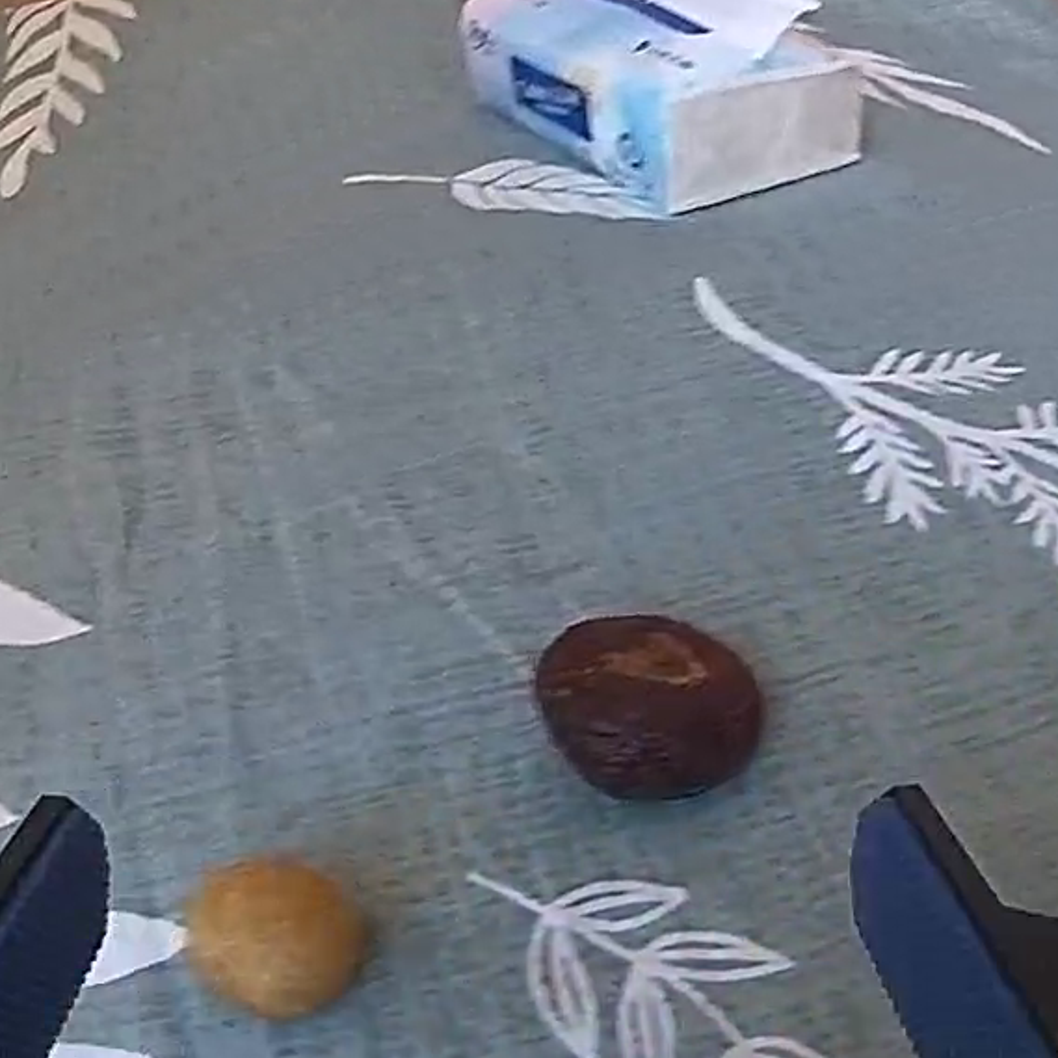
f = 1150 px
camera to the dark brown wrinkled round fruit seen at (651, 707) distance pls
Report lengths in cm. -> About 19.3 cm
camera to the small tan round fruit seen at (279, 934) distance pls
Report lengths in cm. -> About 16.3 cm
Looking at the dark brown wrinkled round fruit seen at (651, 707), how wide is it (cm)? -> About 4.1 cm
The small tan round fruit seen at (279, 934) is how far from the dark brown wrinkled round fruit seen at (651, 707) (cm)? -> About 7.3 cm
